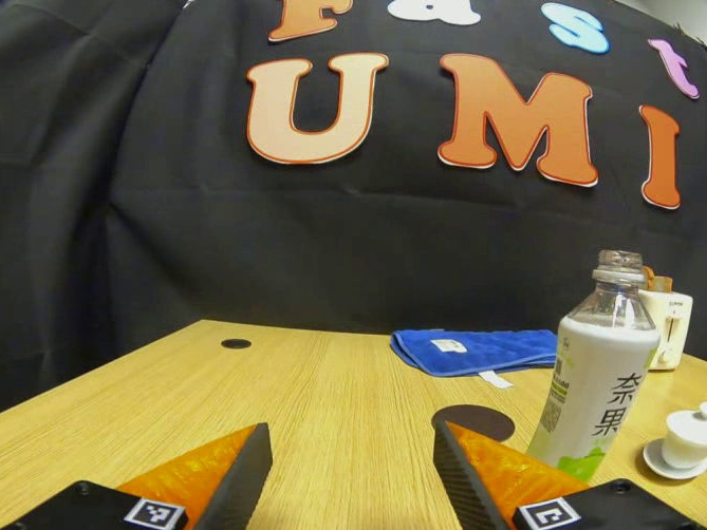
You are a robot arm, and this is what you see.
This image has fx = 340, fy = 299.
[request] please estimate depth for point <181, 196>
[reply] approx. 66.1 centimeters
[request] Where along the depth axis is point <449, 244>, counting from the camera?
[reply] approx. 65.7 centimeters
[request] Tell me how far into the scene point <397, 467> sits, measured from the camera.
[reply] approx. 24.7 centimeters
